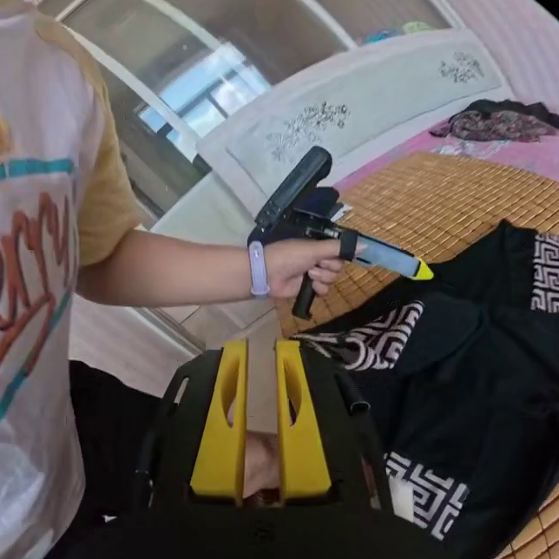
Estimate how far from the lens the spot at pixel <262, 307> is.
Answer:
About 167.2 cm.
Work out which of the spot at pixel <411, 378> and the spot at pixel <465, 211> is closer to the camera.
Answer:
The spot at pixel <411, 378>.
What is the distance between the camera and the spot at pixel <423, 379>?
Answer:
About 27.5 cm.
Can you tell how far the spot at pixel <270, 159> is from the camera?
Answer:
About 108.7 cm.
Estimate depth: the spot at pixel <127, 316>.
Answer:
About 145.5 cm.
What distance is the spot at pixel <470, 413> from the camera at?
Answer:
About 20.6 cm.
